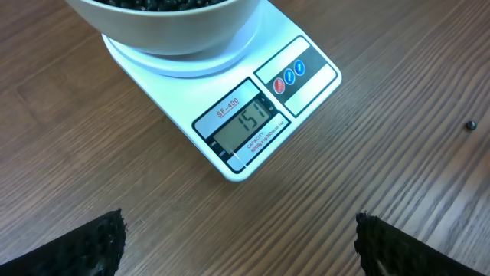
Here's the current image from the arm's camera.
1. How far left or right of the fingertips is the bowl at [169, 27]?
0.043 meters to the left
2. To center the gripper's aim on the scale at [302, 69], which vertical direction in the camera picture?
up
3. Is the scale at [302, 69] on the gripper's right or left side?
right
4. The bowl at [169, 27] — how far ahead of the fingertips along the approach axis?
about 0.084 meters
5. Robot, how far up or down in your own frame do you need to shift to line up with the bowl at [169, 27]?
0.067 meters up
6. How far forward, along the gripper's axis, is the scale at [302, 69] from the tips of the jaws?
about 0.167 meters
